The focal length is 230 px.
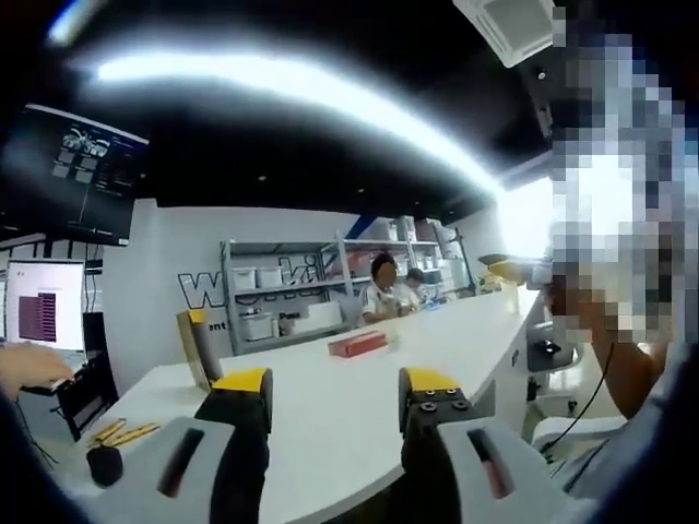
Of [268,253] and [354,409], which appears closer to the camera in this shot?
[354,409]

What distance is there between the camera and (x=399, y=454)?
0.20 metres

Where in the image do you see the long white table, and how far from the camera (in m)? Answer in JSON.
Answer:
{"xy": [328, 420], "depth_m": 0.339}

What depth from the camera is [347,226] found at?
4213 millimetres

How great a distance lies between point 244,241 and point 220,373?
230.6 cm

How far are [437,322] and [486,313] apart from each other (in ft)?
0.92

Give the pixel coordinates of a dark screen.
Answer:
(76, 169)

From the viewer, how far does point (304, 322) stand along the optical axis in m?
2.68

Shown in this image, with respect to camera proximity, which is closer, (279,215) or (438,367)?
(438,367)

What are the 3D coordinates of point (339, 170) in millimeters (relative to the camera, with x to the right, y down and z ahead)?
(-69, -1365, 3186)

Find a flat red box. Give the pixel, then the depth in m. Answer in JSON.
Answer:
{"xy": [357, 345], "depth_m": 0.843}

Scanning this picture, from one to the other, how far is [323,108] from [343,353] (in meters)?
2.33

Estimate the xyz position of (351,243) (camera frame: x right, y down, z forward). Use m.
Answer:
(0.109, -0.312, 3.493)

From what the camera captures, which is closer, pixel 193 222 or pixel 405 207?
pixel 193 222

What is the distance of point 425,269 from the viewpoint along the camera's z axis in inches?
175.51

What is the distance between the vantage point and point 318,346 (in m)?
1.23

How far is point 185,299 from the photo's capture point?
228.7 cm

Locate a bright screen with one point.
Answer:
(44, 306)

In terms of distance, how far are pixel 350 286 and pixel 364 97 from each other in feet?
7.40

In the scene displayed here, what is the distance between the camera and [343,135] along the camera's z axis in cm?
251.6

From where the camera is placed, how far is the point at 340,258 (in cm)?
314.5
